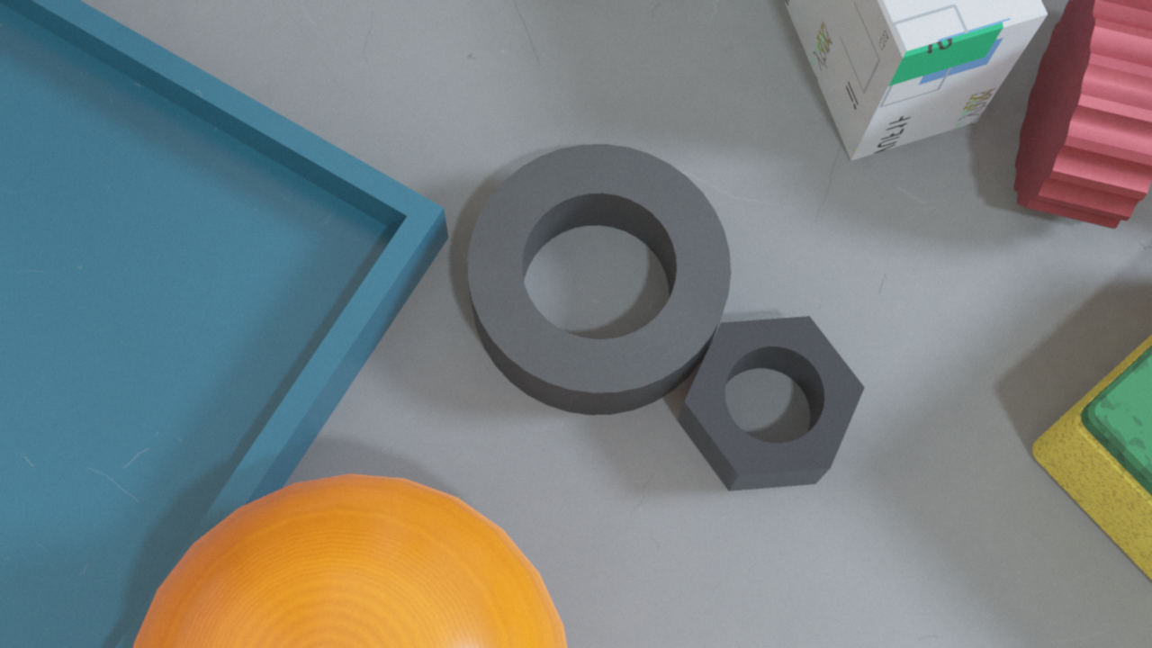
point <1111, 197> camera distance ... 30.6 centimeters
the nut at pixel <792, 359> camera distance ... 31.2 centimeters
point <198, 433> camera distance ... 31.4 centimeters
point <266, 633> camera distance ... 23.6 centimeters
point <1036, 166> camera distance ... 31.7 centimeters
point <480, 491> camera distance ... 31.4 centimeters
